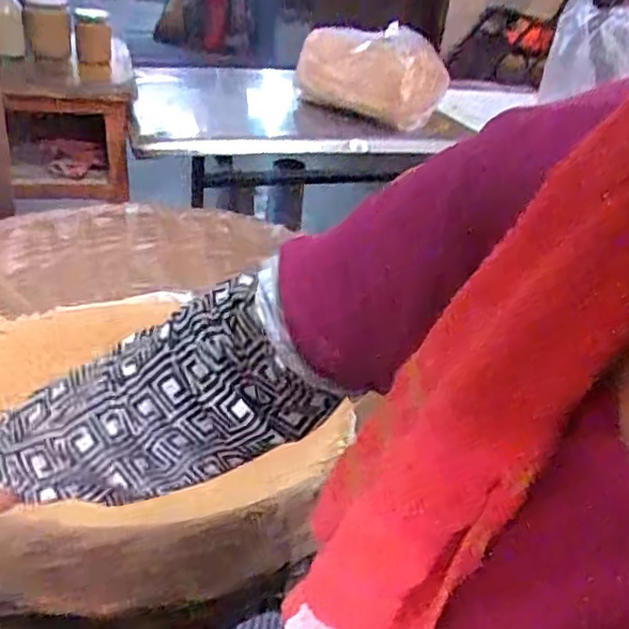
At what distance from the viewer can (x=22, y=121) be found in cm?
110.4

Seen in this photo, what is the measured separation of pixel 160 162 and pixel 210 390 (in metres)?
0.84

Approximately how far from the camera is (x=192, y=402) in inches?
17.10

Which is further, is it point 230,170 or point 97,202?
point 230,170

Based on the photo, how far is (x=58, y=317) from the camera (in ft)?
3.79

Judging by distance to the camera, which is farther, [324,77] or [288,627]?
[324,77]

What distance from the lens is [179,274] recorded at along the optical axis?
1.28 meters

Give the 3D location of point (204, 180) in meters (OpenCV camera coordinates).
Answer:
(-0.214, -0.262, 1.316)

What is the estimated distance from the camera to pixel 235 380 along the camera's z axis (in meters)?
0.43

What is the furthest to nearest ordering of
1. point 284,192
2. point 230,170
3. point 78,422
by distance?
1. point 284,192
2. point 230,170
3. point 78,422

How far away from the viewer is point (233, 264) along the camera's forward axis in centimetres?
133.1

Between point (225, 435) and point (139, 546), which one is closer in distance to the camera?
point (225, 435)

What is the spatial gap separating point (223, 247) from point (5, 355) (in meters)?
0.43

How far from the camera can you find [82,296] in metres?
1.21

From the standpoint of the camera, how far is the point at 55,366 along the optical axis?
120.3cm

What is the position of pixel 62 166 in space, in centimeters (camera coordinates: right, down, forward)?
(-45.2, -26.6, 120.8)

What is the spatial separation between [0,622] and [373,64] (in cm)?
109.7

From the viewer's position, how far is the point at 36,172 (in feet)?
3.92

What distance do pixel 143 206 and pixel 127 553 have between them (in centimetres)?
75.4

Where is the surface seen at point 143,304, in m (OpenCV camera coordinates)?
(-0.318, -0.019, 1.254)

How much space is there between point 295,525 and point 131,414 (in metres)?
0.32

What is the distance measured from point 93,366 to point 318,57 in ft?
3.29

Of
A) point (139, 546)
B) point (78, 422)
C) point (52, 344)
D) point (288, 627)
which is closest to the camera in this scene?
point (288, 627)
